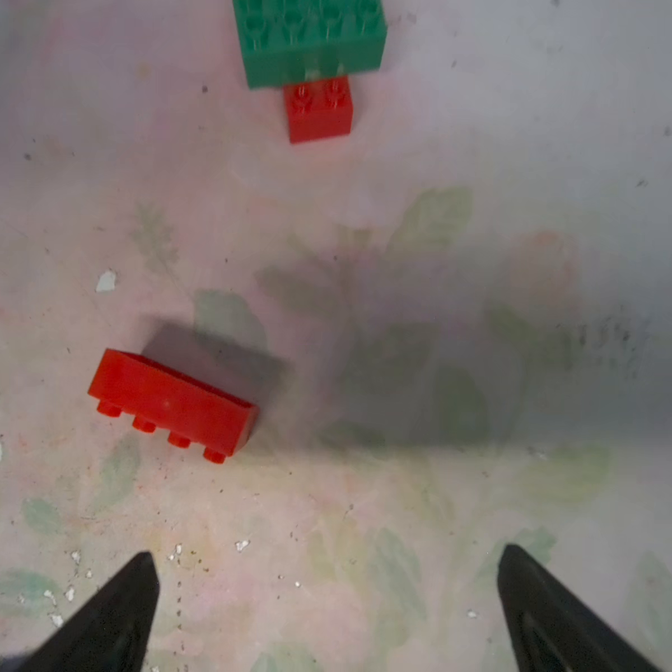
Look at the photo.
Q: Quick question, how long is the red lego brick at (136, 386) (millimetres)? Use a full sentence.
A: The span of the red lego brick at (136, 386) along its longest direction is 65 millimetres.
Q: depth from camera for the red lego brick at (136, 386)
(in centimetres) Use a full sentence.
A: From where the picture was taken, the red lego brick at (136, 386) is about 15.1 centimetres away.
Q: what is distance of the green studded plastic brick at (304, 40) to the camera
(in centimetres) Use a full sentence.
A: In this image, the depth of the green studded plastic brick at (304, 40) is roughly 16.3 centimetres.
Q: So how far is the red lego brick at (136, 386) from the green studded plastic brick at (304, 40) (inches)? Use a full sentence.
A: Measured in 3D, the distance from the red lego brick at (136, 386) to the green studded plastic brick at (304, 40) is 6.0 inches.
